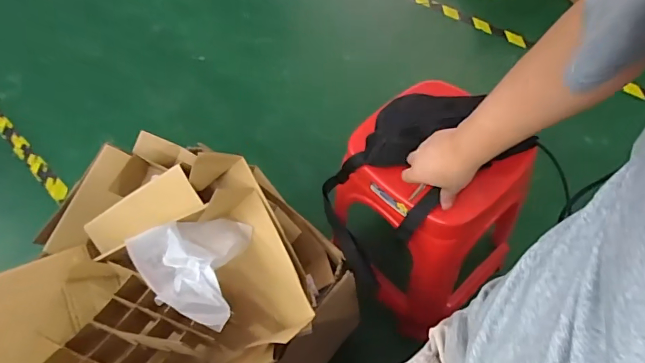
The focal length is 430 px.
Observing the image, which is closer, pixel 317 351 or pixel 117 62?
pixel 317 351

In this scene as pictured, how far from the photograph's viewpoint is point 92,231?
2.101 feet

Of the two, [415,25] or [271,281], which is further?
[415,25]

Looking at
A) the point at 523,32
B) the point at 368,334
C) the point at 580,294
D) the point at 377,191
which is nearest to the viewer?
the point at 580,294

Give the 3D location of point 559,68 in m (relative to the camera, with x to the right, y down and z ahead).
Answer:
(0.232, -0.111, 0.420)

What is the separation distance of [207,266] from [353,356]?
56.6 centimetres

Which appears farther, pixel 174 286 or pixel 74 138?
pixel 74 138

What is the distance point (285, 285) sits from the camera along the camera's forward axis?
0.616 m

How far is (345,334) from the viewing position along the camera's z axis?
0.827 meters

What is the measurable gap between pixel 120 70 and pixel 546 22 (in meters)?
1.655

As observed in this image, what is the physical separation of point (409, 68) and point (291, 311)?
127.6 centimetres

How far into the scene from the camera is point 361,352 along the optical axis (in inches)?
38.74

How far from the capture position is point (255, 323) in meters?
0.618

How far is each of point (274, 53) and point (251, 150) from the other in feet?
1.552

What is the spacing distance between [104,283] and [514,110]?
23.48 inches

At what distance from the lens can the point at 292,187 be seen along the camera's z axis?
1.353 meters

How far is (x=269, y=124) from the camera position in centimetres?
138.6

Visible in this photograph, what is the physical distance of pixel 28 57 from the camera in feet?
5.346

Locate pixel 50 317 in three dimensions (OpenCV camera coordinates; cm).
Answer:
(-37.1, 18.4, 58.2)

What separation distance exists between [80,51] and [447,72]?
141.3cm

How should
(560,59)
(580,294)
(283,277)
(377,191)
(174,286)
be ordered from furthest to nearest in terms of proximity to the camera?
1. (377,191)
2. (283,277)
3. (174,286)
4. (560,59)
5. (580,294)

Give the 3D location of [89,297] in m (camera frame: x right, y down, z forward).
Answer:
(-0.333, 0.166, 0.611)

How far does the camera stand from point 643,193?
224 millimetres
